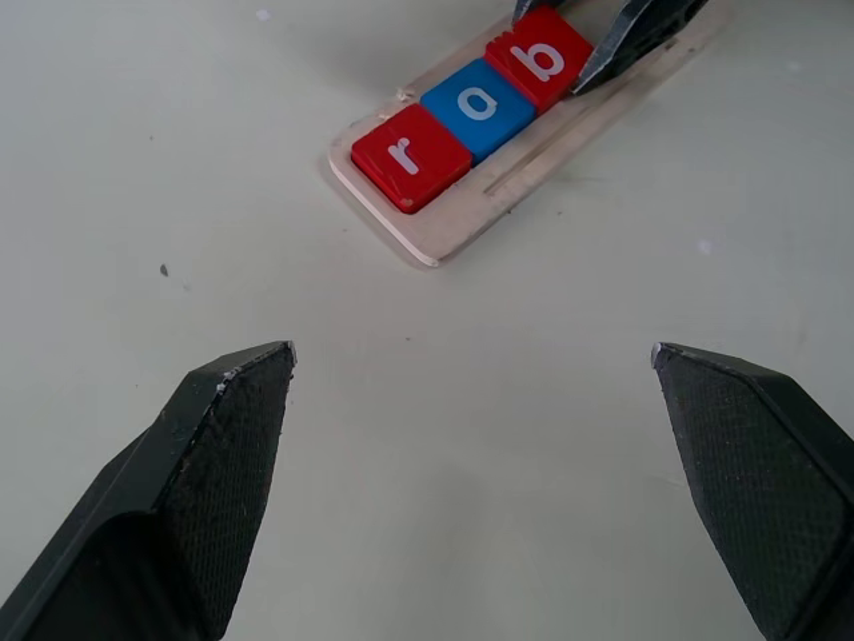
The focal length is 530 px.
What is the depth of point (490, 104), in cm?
18.0
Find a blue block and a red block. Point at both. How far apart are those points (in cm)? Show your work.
Blue block: pixel (475, 103), depth ≈ 17.9 cm
Red block: pixel (541, 56), depth ≈ 18.6 cm
Offset in the image plane ≈ 3.1 cm
Depth offset = 18.6 - 17.9 = 0.7 cm
Distance = √(offset in the image plane² + depth offset²) = √(3.1² + 0.7²) = 3.2 cm
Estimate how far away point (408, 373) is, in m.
0.15
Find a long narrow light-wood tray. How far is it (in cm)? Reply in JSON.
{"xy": [470, 207], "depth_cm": 17.2}
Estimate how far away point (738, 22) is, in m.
0.20
